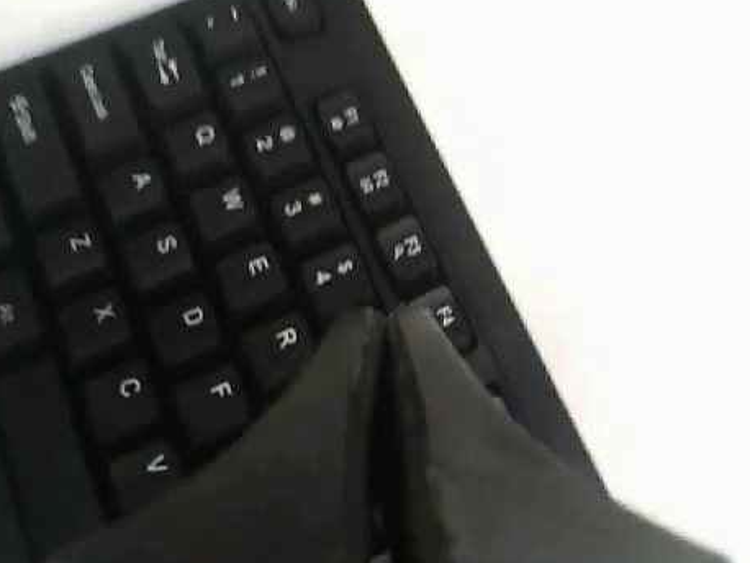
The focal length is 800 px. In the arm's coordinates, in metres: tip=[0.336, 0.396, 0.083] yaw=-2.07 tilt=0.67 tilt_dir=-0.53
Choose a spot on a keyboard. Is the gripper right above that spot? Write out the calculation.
Keyboard: at (128, 223)
Spot straight below the gripper: (360, 419)
Error right in the image ≈ -0.059 m
Error up in the image ≈ 0.046 m
Image right, in the arm's axes = (cos(yaw), sin(yaw)) = (cos(-2.07), sin(-2.07)) = (-0.479, -0.878)
Image up, in the arm's axes = (-sin(yaw), cos(yaw)) = (0.878, -0.479)
Move = error right × image right + error up × image up = -0.059 × (-0.479, -0.878) + 0.046 × (0.878, -0.479) = (0.069, 0.030) m
Goal = tip + move = (0.336, 0.396) + (0.069, 0.030) = (0.405, 0.426) m
Distance to move = √(0.069² + 0.030²) = 0.075 m
Lined up (within 0.02 m)? 0.075 ≥ 0.02, so no
